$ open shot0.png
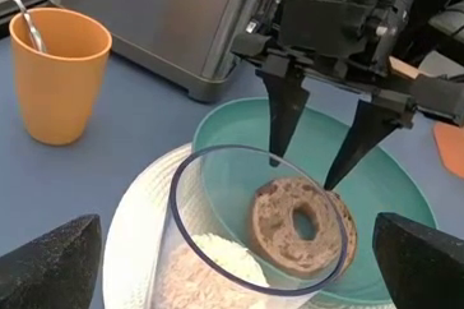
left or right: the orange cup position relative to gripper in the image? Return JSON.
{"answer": "left"}

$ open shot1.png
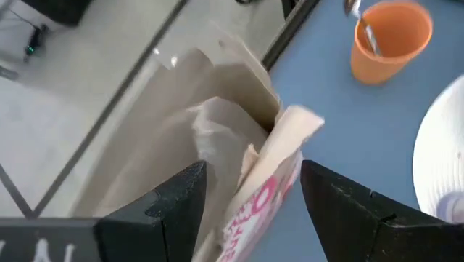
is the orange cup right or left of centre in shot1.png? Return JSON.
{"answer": "right"}

